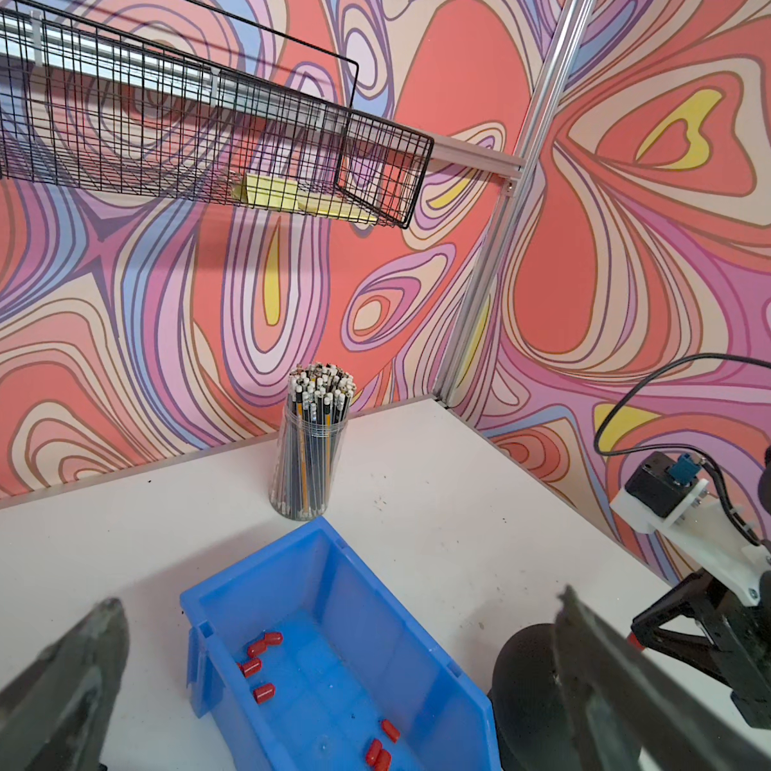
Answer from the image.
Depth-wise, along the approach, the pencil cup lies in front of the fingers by 37.0 centimeters.
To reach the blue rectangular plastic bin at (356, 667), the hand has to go right.
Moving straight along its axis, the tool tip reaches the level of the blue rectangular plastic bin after 19.9 centimeters.
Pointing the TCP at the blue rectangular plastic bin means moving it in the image down.
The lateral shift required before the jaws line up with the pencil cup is 3.1 centimeters to the left.
